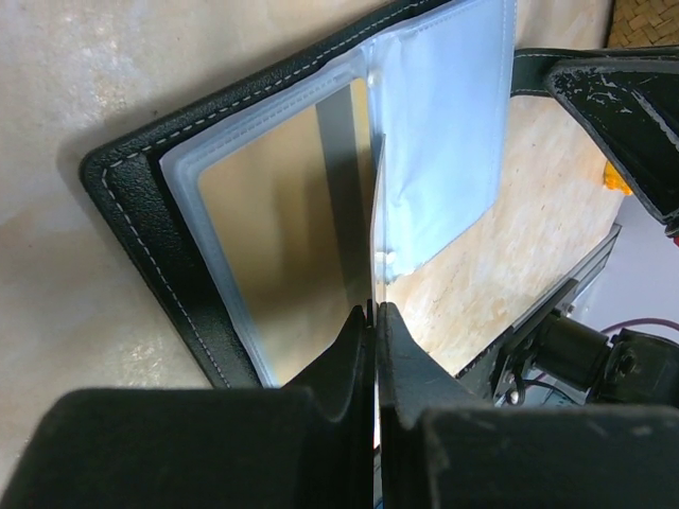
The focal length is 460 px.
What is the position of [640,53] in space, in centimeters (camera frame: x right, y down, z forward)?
(11.9, -8.0, 17.1)

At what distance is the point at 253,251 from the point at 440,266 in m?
0.135

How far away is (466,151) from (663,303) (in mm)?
647

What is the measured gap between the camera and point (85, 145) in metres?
0.088

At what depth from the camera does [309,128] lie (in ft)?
0.377

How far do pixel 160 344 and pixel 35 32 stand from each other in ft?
0.240

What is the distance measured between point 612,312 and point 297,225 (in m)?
0.741

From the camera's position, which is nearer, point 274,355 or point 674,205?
point 274,355

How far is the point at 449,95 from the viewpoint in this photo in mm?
158

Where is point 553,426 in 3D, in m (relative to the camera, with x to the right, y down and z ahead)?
(0.015, 0.012, 0.031)

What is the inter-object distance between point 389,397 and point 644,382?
401mm

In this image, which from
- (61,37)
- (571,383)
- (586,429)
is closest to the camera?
(586,429)

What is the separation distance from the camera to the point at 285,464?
0.102ft

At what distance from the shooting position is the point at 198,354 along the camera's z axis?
0.124 meters

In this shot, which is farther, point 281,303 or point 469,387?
point 469,387

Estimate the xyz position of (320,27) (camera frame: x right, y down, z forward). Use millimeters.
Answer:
(-5, -57, 115)

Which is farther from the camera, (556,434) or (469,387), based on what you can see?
(469,387)

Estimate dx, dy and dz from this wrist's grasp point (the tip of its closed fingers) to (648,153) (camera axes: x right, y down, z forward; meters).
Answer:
(0.115, -0.061, 0.028)

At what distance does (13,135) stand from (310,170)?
2.46 inches

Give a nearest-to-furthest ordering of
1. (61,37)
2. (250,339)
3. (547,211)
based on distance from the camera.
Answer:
1. (61,37)
2. (250,339)
3. (547,211)

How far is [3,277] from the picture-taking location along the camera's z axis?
8.8 cm

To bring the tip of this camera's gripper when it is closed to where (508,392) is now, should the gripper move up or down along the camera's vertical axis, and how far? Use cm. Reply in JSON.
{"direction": "down", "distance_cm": 11.9}

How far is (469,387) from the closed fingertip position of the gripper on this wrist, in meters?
0.250

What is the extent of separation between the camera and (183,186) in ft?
0.314

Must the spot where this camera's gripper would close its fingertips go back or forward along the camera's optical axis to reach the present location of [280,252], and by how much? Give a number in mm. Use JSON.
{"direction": "back", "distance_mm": 23}

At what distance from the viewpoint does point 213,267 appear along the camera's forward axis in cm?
11.2

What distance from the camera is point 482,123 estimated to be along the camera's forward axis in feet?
0.596
